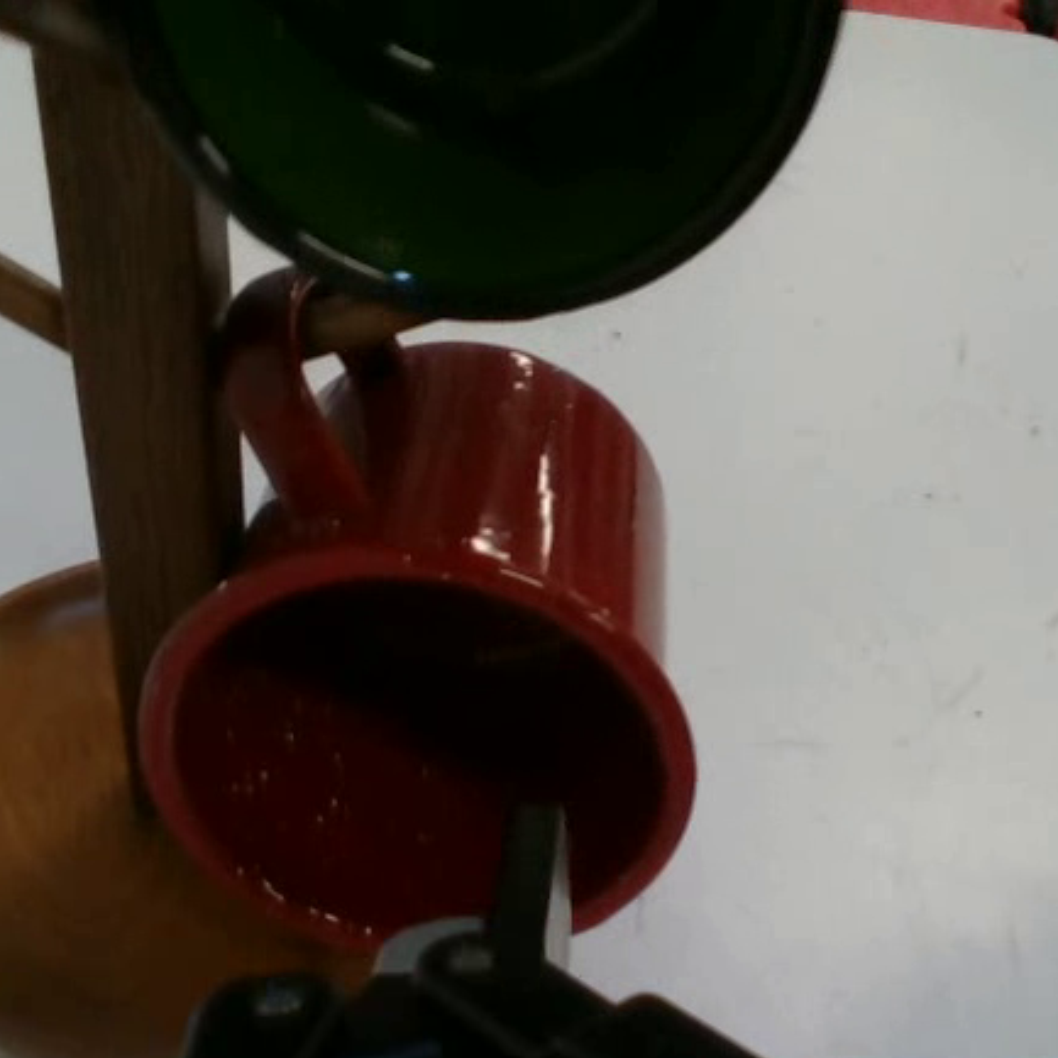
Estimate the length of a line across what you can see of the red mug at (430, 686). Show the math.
Physical size ≈ 12.1 cm
Opposite edges: (373, 947), (504, 351)
Apparent size = sqrt((504 - 373)^2 + (947 - 351)^2) = 610 px
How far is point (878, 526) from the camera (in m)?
0.473
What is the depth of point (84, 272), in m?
0.238
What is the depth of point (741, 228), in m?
0.603
